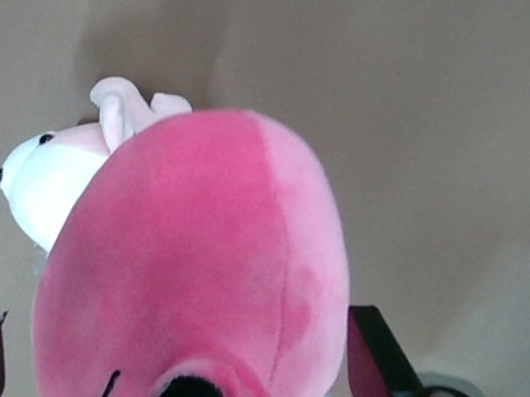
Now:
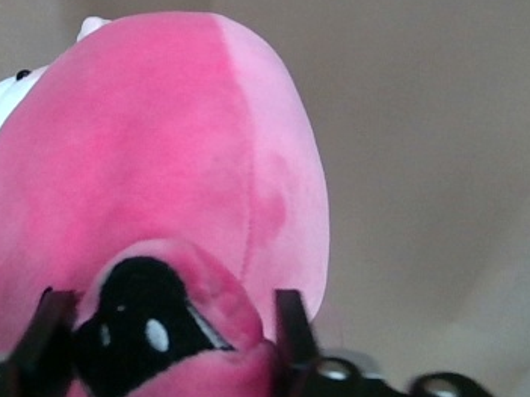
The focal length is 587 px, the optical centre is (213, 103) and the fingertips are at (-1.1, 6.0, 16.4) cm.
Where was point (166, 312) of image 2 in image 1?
out of view
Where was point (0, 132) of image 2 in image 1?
[68, 227]
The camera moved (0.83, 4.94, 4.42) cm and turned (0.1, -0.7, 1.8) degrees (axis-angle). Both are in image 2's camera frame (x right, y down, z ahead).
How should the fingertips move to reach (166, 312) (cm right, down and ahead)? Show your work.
Match in image 1: out of view, so can't triangulate
Depth by eye ≈ 12.6 cm
Right of the camera = (x - centre x) · depth / focal length = (166 - 213) · 12.6 / 587 = -1.0 cm
Down from the camera = (y - centre y) · depth / focal length = (312 - 103) · 12.6 / 587 = 4.5 cm
From the fingertips = (right, down, depth) - fingertips = (-1.0, 4.5, 12.6) - (-1.1, 6.0, 16.4) = (0.1, -1.5, -3.8) cm
Between the fingers? no
